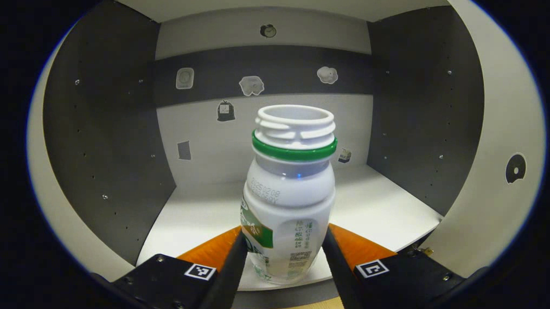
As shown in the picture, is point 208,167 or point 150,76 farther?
point 208,167

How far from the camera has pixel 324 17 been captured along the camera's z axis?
25.7cm

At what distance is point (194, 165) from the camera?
1.162 feet

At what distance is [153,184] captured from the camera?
0.855 ft

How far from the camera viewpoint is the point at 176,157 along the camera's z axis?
13.31 inches

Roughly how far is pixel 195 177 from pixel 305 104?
0.30 meters

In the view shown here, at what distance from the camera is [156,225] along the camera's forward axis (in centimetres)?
22.9

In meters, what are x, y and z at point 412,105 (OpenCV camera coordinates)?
(0.262, -0.101, 0.242)

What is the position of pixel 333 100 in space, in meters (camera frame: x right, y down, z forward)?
(0.127, -0.132, 0.344)

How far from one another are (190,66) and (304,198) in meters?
0.34

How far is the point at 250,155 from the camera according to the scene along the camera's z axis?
0.37m

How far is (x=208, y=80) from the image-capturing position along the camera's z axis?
28.8cm

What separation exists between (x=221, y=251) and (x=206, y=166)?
29.1 centimetres

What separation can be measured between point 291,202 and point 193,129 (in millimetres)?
312

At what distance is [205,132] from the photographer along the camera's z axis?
1.081 feet

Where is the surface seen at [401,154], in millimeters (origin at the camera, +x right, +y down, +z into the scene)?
(266, 4, 298)

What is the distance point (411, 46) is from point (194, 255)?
0.45 metres

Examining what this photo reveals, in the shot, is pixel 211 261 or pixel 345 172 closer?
pixel 211 261

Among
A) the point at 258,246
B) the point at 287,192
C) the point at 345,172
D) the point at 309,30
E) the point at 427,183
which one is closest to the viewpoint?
the point at 287,192

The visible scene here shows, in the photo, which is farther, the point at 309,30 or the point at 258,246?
the point at 309,30

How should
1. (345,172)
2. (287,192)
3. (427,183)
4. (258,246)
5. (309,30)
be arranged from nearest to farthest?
(287,192) < (258,246) < (427,183) < (309,30) < (345,172)

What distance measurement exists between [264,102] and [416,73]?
311mm

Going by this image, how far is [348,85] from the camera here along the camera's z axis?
33.4 centimetres
